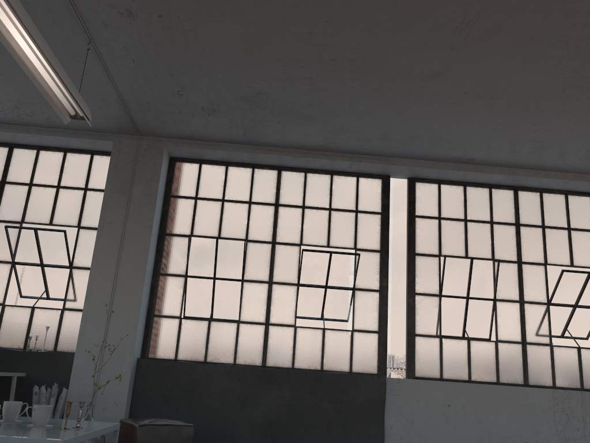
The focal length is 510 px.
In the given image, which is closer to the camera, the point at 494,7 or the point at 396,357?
the point at 494,7

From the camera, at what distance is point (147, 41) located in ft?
13.1

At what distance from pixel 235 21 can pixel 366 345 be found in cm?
346

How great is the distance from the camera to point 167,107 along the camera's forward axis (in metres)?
4.97

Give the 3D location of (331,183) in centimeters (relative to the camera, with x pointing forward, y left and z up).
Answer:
(593, -42, 60)

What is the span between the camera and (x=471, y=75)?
414 centimetres

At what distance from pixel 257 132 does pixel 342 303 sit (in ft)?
6.87

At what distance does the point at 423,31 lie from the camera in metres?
3.68

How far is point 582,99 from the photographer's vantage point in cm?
437

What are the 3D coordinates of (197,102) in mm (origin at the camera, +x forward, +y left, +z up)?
(4851, 927, 1265)

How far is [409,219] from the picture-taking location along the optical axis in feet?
19.2

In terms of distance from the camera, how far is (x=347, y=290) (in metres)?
5.63

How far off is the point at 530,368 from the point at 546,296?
0.84 m

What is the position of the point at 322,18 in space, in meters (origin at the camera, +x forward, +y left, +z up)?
(3.61, -0.19, 1.54)

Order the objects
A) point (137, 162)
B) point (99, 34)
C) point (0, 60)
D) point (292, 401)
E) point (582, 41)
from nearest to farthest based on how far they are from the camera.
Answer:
point (582, 41) < point (99, 34) < point (0, 60) < point (292, 401) < point (137, 162)

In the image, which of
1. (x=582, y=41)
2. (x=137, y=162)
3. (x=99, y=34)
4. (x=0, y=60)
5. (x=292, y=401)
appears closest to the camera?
(x=582, y=41)

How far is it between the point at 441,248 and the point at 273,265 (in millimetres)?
1903

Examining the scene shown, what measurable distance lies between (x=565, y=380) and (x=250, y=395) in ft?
11.0

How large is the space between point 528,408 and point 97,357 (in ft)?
14.3

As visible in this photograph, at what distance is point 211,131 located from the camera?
17.7 feet

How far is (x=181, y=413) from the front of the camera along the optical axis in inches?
198

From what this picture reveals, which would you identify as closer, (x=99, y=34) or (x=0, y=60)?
(x=99, y=34)
